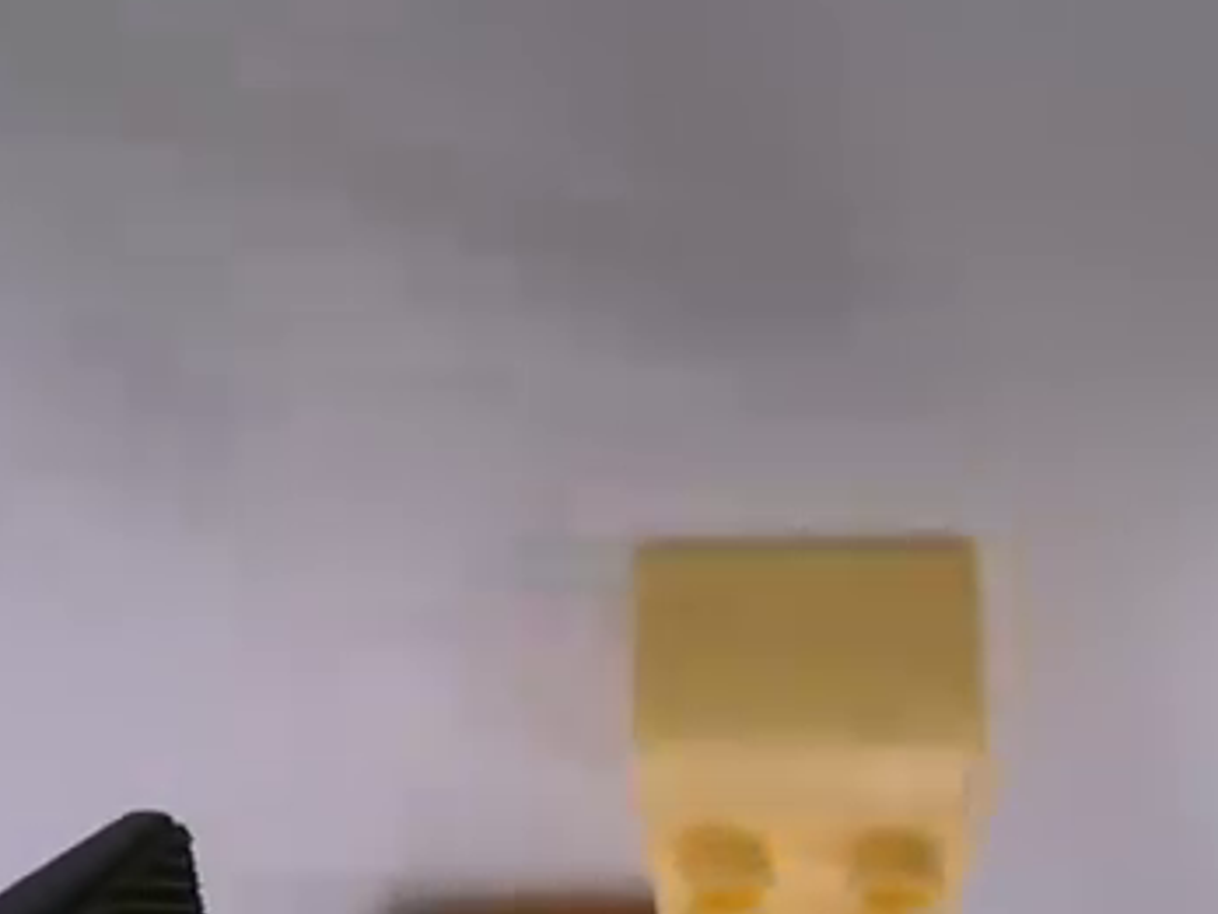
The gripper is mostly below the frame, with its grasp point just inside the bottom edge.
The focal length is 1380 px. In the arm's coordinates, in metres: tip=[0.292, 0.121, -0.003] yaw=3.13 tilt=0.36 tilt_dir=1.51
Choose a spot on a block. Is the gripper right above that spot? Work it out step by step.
Block: at (813, 691)
Where the gripper would land: (758, 481)
Gap right in the picture ≈ 0.005 m
Gap up in the picture ≈ -0.013 m
Picture right, in the arm's axes = (cos(yaw), sin(yaw)) = (cos(3.13), sin(3.13)) = (-1.000, 0.012)
Picture up, in the arm's axes = (-sin(yaw), cos(yaw)) = (-0.012, -1.000)
Move = gap right * picture right + gap up * picture up = 0.005 * (-1.000, 0.012) + (-0.013) * (-0.012, -1.000) = (-0.005, 0.013) m
New position = tip + move = (0.292, 0.121) + (-0.005, 0.013) = (0.287, 0.134) m
Length of the move = sqrt((-0.005)^2 + 0.013^2) = 0.014 m
Lined up (within 0.02 m)? 0.014 < 0.02, so yes
